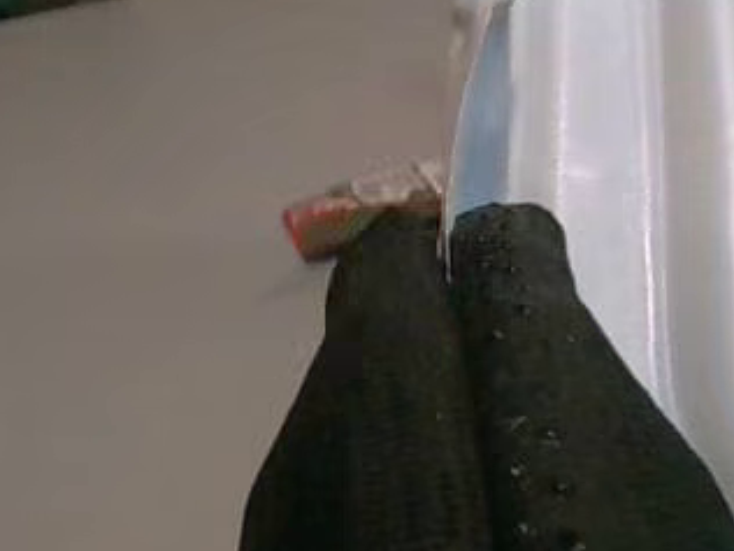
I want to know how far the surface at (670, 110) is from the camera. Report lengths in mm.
110 mm
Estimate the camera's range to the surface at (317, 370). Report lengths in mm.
74 mm
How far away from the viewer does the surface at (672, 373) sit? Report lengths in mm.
98 mm
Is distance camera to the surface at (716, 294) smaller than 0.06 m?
no
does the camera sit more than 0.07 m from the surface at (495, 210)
yes
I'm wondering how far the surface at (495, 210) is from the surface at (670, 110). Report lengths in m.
0.031 m
